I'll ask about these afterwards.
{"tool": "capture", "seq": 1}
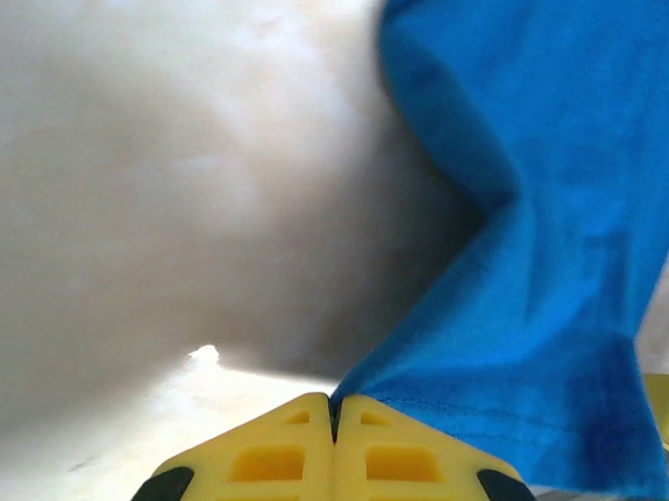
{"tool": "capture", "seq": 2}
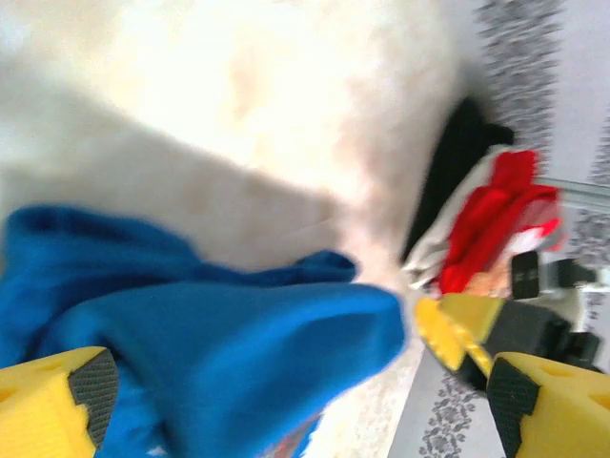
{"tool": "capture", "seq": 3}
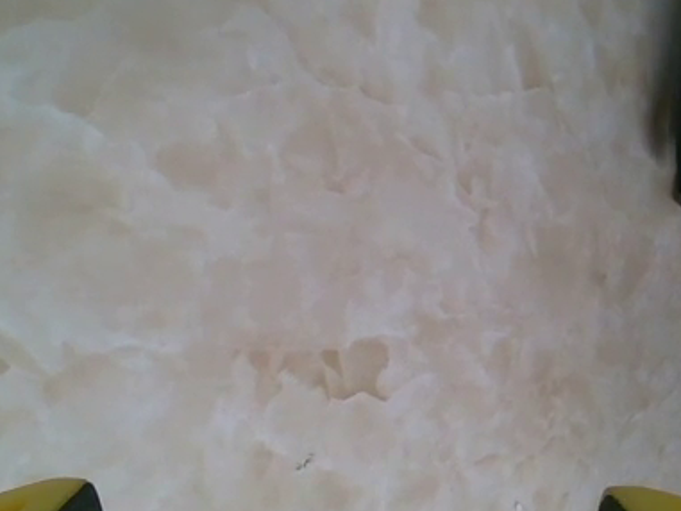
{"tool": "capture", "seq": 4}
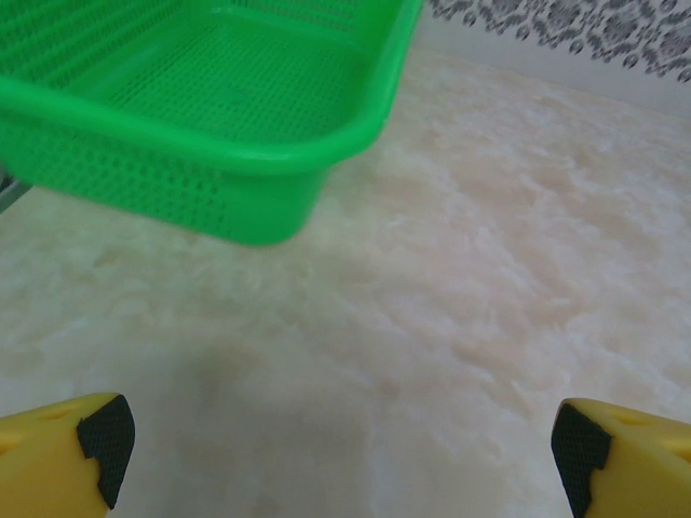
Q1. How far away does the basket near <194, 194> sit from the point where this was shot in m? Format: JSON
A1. {"estimate_m": 0.213}

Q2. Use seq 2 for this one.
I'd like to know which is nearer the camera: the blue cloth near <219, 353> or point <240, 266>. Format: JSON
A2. {"estimate": "blue cloth near <219, 353>"}

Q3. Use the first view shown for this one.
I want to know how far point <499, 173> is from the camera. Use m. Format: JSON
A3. {"estimate_m": 0.139}

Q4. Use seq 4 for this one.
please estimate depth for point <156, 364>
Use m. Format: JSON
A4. {"estimate_m": 0.206}

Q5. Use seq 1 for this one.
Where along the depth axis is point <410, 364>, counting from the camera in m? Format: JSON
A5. {"estimate_m": 0.128}

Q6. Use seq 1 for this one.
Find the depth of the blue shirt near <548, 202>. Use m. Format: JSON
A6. {"estimate_m": 0.169}

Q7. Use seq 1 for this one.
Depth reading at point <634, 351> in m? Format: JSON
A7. {"estimate_m": 0.226}

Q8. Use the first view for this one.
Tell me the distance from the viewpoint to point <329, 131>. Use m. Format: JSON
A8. {"estimate_m": 0.111}

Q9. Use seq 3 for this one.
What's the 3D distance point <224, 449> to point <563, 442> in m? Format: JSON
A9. {"estimate_m": 0.246}

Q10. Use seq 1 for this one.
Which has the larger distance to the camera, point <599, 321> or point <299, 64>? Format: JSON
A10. {"estimate": "point <599, 321>"}

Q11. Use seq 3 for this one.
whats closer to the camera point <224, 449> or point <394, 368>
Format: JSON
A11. {"estimate": "point <224, 449>"}

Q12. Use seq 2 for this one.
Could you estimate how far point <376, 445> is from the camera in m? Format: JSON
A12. {"estimate_m": 0.611}

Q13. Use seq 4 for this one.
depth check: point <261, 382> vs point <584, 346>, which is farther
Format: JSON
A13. {"estimate": "point <584, 346>"}

